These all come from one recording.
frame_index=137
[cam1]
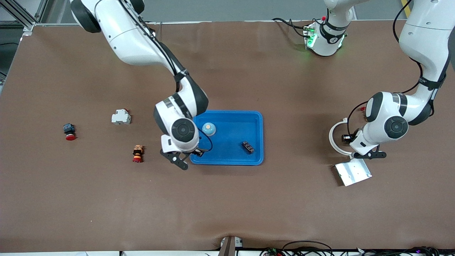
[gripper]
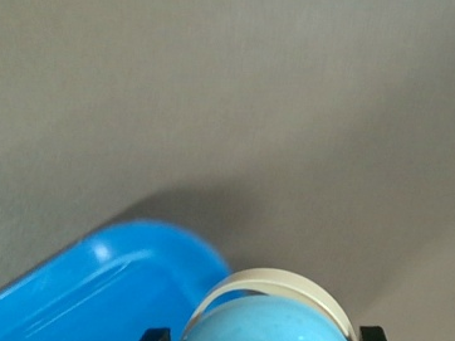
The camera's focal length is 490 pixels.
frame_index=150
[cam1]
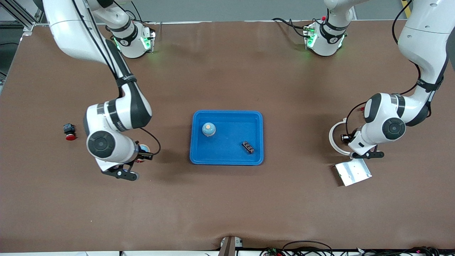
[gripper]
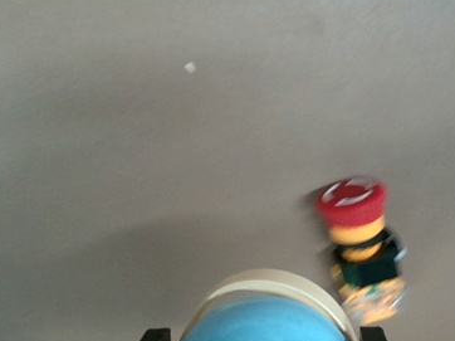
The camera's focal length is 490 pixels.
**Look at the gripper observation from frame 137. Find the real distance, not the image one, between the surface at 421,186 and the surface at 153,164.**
124 millimetres

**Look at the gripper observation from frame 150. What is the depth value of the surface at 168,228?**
286 millimetres

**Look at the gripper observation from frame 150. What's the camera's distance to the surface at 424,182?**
280 millimetres

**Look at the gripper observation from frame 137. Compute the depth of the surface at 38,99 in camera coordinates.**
211 millimetres

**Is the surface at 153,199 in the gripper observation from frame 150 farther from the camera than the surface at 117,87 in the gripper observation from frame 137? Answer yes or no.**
Yes

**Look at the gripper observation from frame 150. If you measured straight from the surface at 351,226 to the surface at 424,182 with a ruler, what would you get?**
64 millimetres

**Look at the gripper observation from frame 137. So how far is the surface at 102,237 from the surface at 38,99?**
66 millimetres

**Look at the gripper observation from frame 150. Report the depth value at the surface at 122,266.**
291 millimetres

